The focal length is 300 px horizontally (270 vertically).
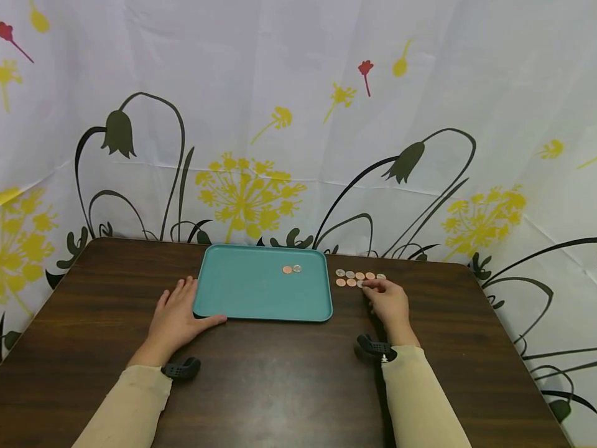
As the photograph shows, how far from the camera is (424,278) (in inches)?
32.47

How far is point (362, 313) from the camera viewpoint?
707 millimetres

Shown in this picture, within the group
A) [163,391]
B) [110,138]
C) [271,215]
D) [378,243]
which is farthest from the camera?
[378,243]

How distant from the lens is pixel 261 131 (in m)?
0.607

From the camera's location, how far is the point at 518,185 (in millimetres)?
745

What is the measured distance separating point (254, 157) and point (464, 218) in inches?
20.97

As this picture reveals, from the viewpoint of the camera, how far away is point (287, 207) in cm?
73.4

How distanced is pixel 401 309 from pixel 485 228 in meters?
0.352

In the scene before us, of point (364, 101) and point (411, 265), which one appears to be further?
point (411, 265)

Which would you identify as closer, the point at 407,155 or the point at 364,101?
the point at 364,101

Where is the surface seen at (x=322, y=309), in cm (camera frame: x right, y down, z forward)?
(5.2, 20.9, 67.6)

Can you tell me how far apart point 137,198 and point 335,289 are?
1.749 ft

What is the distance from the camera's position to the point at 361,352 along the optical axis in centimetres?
61.8

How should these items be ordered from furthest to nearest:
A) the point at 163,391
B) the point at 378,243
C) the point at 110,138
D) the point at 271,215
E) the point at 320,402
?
the point at 378,243 → the point at 271,215 → the point at 110,138 → the point at 320,402 → the point at 163,391

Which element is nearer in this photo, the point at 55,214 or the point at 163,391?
the point at 163,391

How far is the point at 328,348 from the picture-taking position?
0.626 m

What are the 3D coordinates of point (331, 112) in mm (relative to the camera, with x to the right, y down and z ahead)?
(64, -240, 592)

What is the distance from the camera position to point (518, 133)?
639 millimetres

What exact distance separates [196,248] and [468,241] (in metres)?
0.728

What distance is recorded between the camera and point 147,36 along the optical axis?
48.8cm

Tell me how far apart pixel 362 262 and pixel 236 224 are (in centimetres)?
36.3

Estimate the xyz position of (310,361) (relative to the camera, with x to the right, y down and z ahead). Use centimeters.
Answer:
(2.4, 30.2, 60.0)

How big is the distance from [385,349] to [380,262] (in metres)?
0.306
